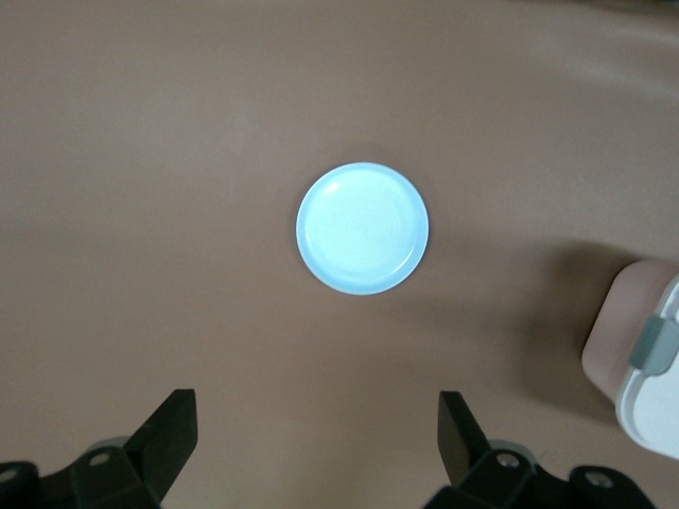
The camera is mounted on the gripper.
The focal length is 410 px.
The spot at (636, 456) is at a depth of 64.0 cm.
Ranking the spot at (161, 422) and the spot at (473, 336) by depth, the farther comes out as the spot at (473, 336).
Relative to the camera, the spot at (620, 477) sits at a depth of 9.6 cm.
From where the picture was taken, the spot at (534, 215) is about 58.8 cm away.
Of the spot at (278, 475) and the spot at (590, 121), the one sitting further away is the spot at (278, 475).
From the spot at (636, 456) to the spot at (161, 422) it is 77.4 cm.
